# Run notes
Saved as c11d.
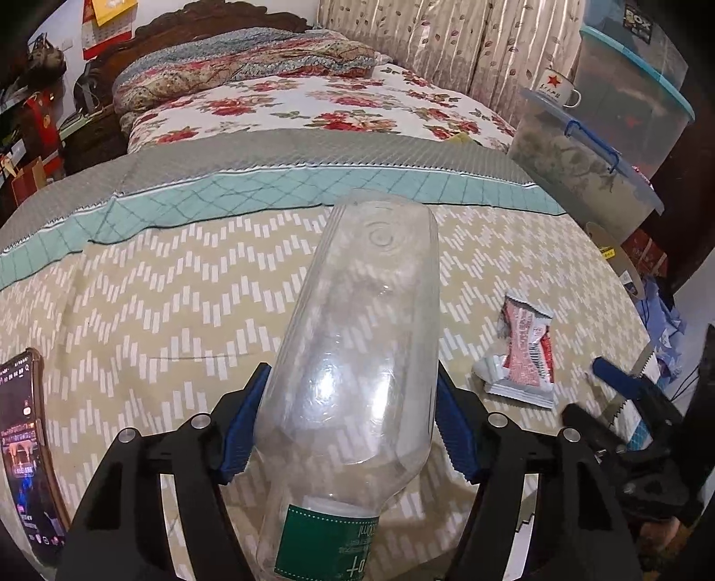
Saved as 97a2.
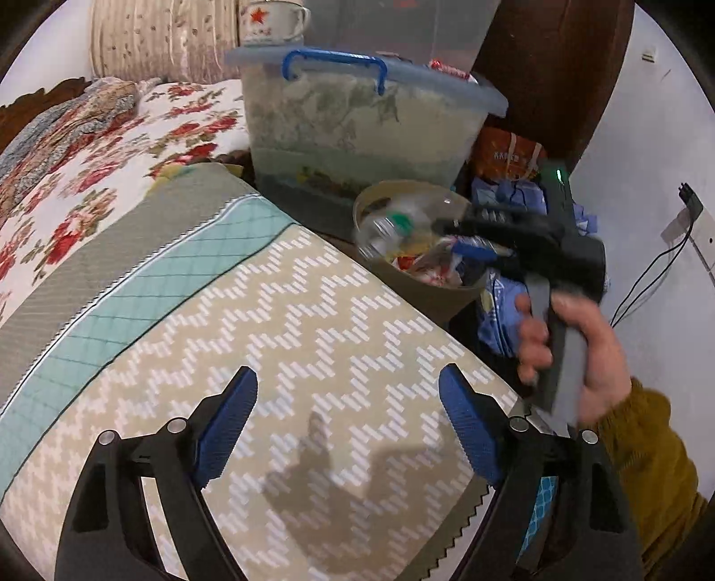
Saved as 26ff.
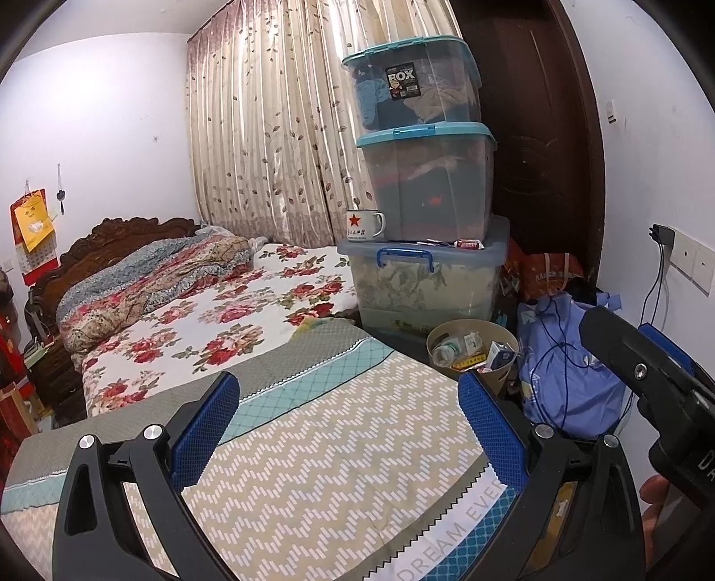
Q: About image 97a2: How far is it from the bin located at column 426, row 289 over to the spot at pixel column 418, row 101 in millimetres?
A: 261 millimetres
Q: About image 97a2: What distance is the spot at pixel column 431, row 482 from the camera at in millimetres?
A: 157 millimetres
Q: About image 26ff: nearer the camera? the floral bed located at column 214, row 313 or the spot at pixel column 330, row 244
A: the floral bed located at column 214, row 313
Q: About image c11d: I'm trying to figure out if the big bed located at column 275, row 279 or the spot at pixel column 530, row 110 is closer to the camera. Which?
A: the big bed located at column 275, row 279
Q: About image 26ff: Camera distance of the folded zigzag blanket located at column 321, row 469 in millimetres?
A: 320 millimetres
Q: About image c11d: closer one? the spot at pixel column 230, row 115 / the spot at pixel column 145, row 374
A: the spot at pixel column 145, row 374
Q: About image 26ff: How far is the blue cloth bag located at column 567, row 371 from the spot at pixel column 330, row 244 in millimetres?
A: 1398 millimetres
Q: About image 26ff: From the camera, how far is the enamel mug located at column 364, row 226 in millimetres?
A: 731 millimetres
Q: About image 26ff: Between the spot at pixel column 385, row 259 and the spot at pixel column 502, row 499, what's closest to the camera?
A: the spot at pixel column 502, row 499
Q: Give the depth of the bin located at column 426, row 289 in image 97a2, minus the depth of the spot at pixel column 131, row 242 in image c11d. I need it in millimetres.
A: 92 millimetres
